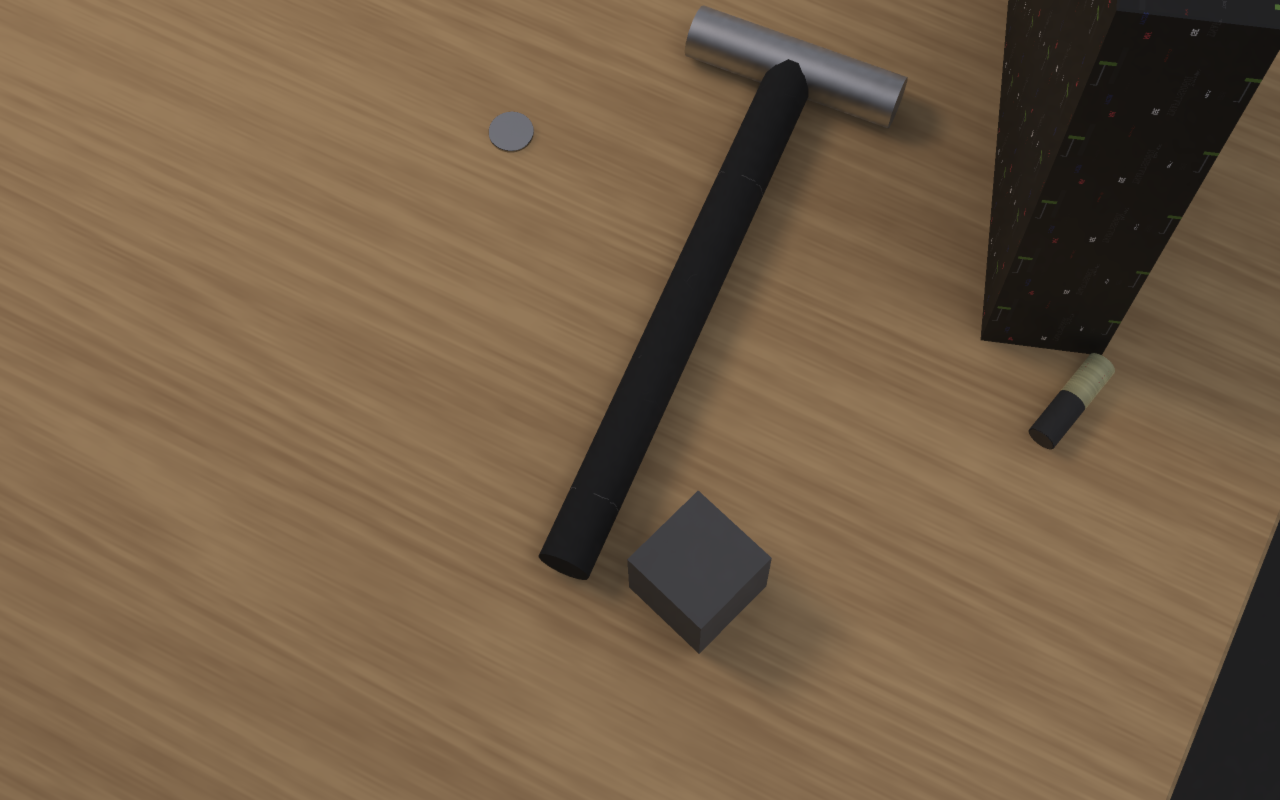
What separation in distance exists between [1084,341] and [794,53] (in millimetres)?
202

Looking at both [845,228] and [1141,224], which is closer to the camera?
[1141,224]

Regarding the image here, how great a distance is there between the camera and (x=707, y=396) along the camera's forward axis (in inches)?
32.52

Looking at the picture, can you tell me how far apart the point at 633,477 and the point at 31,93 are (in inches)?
14.88

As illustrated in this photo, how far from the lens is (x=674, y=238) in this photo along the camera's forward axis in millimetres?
858

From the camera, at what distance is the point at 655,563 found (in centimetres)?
75.0

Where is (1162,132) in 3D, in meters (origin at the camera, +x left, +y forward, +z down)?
(-0.194, 0.646, -0.099)

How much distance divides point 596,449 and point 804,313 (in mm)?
128

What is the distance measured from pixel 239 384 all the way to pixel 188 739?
170 mm

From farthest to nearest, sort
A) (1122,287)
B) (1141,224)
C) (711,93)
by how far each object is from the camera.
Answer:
(711,93) → (1122,287) → (1141,224)

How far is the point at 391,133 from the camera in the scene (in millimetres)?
882

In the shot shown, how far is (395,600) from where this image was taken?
2.594 feet

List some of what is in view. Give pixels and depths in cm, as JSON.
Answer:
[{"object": "battery", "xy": [1071, 401], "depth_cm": 80.7}, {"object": "hammer", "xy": [708, 254], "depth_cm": 82.6}]

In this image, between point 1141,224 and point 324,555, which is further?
point 324,555

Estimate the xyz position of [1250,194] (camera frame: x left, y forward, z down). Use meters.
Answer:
(-0.303, 0.863, -0.102)

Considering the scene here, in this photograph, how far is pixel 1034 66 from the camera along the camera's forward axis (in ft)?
2.524

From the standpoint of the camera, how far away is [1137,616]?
0.783m

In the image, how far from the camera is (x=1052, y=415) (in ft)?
2.641
